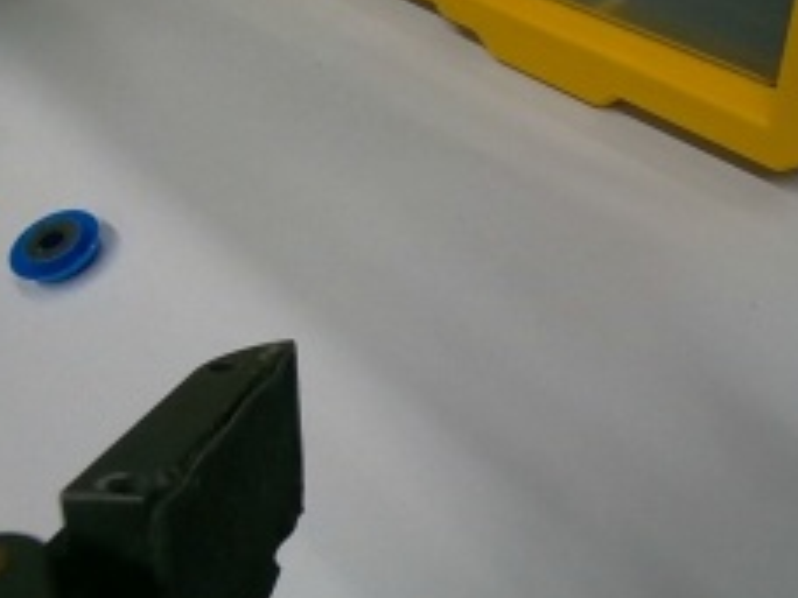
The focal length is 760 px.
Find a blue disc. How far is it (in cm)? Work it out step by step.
Position in the image: (54, 250)
Endpoints: (15, 246), (99, 246)
Size in the image = 99 - 15 = 84 px
True size ≈ 2.8 cm
Depth = focal length · true size / size in the image = 760 · 2.8 / 84 = 25.3 cm
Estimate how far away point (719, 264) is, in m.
0.213
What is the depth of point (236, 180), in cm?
25.7
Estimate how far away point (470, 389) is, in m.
0.199
